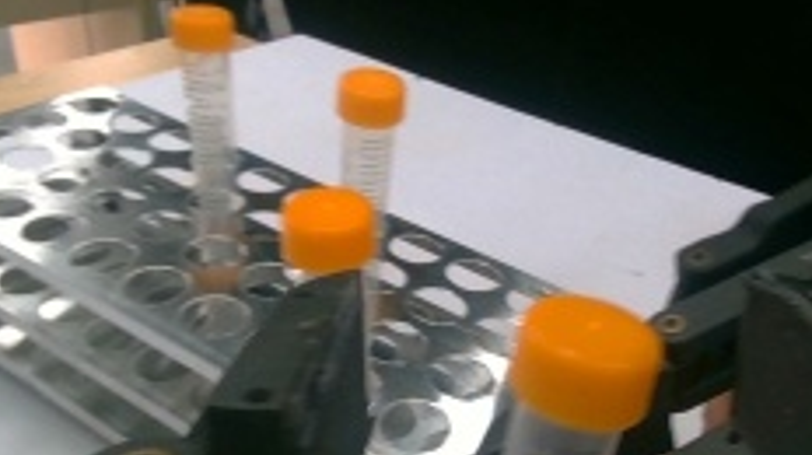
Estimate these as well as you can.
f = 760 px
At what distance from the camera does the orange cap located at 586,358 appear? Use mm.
103 millimetres
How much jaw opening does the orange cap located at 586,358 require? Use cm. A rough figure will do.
2 centimetres
